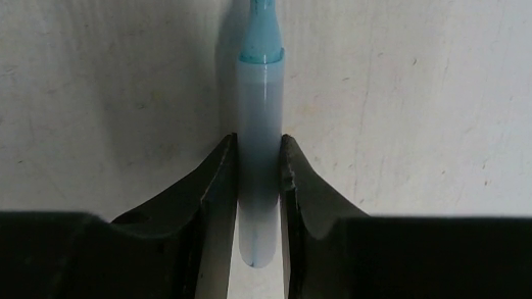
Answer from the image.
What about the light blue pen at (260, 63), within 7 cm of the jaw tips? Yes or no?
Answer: Yes
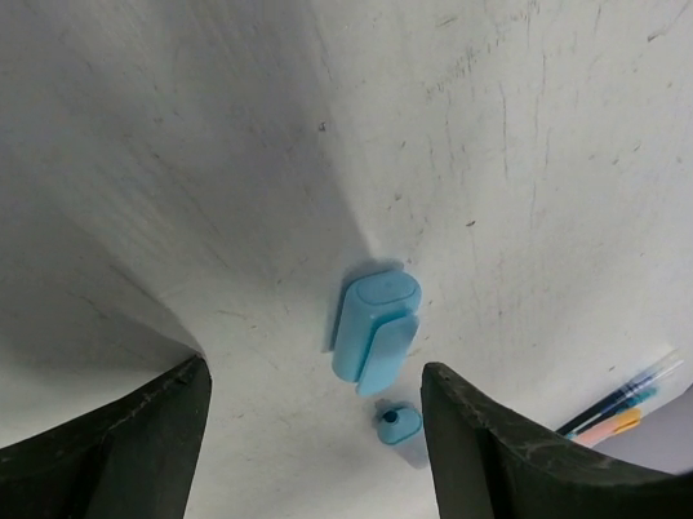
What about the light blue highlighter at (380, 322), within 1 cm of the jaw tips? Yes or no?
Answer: No
